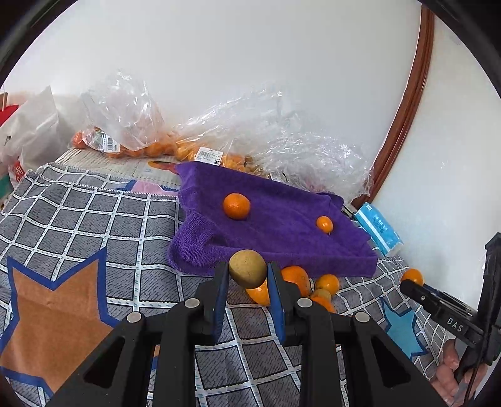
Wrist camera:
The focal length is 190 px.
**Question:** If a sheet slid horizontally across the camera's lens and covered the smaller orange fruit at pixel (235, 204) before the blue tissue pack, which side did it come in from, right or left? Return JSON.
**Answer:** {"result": "left"}

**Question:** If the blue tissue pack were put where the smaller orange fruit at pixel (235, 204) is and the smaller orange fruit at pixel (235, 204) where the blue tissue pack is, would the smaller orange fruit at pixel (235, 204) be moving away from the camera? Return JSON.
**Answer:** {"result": "yes"}

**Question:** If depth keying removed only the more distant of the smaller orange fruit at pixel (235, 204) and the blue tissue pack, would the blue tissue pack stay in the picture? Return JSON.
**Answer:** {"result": "no"}

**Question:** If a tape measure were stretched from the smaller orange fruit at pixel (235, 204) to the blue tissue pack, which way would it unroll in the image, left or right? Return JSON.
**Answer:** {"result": "right"}

